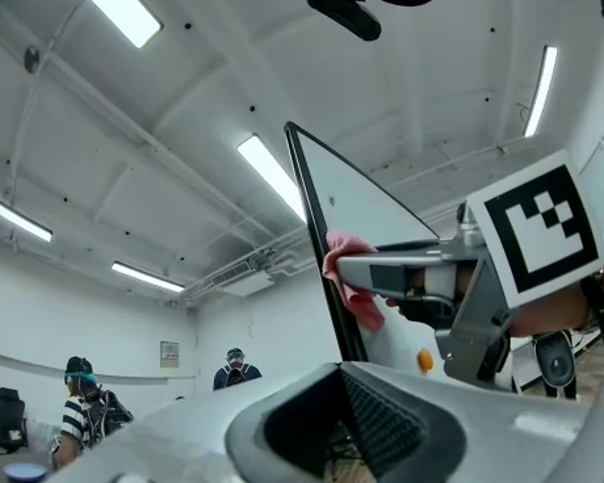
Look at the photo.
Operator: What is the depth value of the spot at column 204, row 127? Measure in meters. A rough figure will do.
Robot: 2.0 m
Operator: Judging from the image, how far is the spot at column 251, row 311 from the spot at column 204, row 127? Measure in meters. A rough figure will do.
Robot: 3.1 m
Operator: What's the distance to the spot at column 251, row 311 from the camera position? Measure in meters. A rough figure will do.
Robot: 3.7 m
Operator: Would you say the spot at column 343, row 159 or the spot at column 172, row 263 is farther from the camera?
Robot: the spot at column 172, row 263
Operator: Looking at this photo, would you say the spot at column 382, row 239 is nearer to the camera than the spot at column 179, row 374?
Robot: yes
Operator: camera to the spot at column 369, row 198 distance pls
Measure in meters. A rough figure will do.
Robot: 0.4 m
